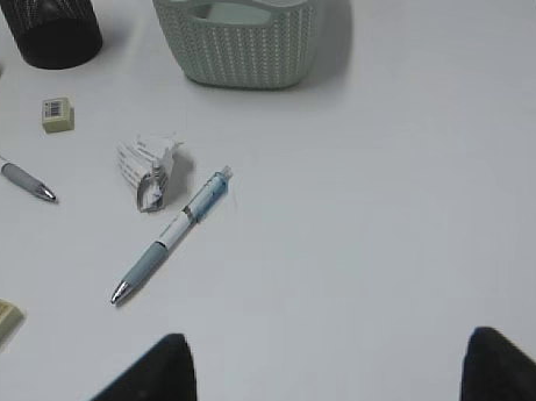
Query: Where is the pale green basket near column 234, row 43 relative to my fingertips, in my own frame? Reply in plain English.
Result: 7.6 cm left, 3.7 cm up and 42.6 cm forward, relative to the hand.
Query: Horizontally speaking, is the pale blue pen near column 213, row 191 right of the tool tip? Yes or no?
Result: No
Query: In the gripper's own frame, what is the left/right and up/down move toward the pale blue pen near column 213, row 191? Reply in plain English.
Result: Aligning the claw with the pale blue pen near column 213, row 191 in the end effector's frame takes 8.8 cm left and 6.5 cm down.
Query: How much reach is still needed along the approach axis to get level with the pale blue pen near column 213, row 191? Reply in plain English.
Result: Close to 33.4 cm.
